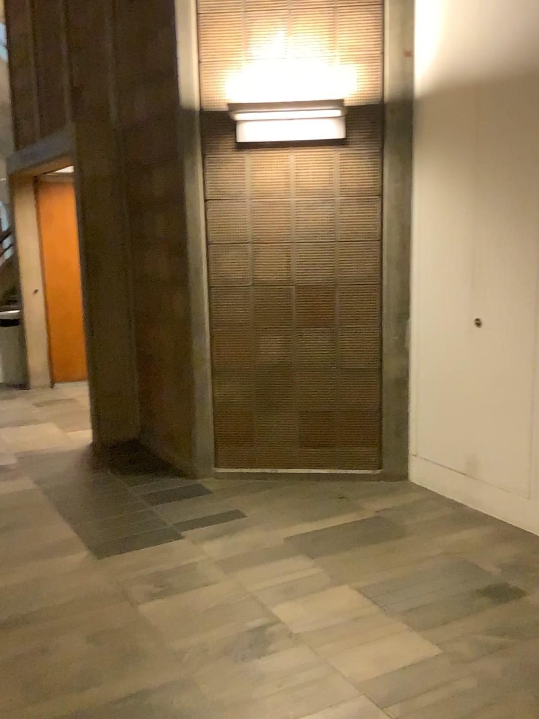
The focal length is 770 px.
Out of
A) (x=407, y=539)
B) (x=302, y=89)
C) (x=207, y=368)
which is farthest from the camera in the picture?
(x=207, y=368)

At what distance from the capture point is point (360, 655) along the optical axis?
8.98 ft

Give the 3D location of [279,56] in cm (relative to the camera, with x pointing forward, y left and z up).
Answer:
(434, -6, 170)

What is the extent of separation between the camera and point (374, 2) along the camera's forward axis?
4.25 metres

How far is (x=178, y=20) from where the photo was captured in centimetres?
433

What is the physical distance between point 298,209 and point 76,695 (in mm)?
2878

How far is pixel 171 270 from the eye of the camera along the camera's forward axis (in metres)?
4.67

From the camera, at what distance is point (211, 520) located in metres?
4.07

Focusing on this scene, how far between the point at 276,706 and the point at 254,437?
2386 mm

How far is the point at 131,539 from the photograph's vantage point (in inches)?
152

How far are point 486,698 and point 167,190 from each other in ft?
10.6

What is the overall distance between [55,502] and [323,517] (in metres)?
1.54

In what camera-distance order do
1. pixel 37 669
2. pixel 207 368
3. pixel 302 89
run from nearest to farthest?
pixel 37 669 < pixel 302 89 < pixel 207 368

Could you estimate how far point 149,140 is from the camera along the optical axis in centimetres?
475

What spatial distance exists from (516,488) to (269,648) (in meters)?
1.68

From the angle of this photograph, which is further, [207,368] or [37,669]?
[207,368]

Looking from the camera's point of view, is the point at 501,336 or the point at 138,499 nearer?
the point at 501,336

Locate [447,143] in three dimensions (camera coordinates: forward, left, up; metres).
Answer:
(4.07, -0.94, 1.14)

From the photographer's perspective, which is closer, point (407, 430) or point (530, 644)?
point (530, 644)

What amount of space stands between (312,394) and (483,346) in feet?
3.70

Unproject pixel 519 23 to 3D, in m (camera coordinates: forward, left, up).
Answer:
(3.54, -1.15, 1.54)

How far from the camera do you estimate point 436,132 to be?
414 centimetres

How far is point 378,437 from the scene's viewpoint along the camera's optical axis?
4672 mm
